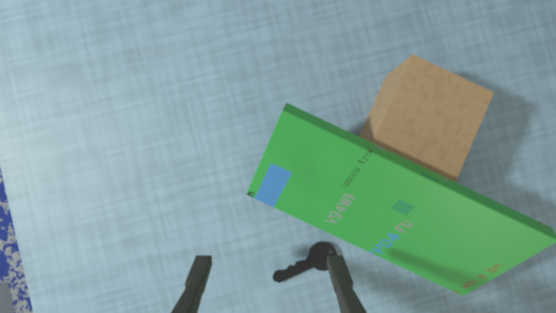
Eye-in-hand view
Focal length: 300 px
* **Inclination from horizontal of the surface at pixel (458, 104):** 0°
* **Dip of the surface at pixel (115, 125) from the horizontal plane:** 0°
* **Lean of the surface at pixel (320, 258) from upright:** 90°
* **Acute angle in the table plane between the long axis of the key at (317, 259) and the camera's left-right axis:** 15°
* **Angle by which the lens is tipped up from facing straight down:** 3°
